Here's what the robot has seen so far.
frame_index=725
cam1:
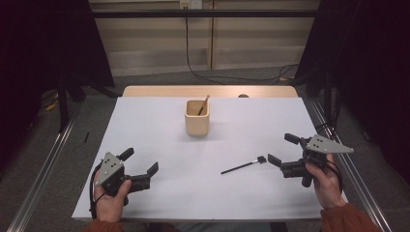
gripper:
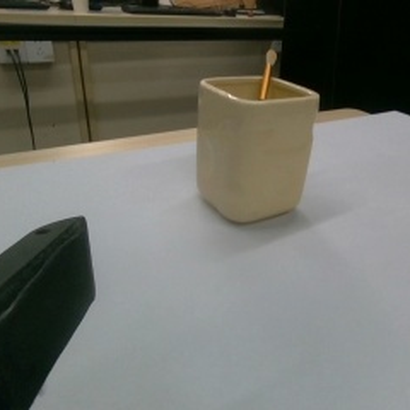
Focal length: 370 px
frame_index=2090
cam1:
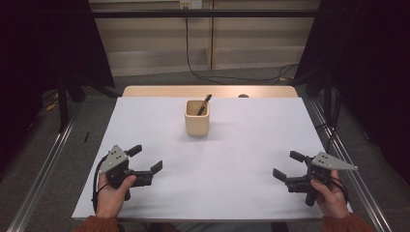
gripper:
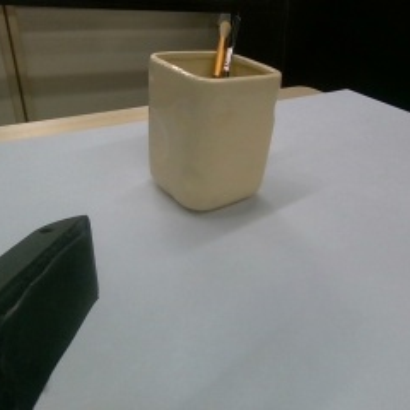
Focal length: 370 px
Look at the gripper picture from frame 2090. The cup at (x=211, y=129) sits 256 mm from the camera.
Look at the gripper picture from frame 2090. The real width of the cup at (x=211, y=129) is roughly 98 mm.
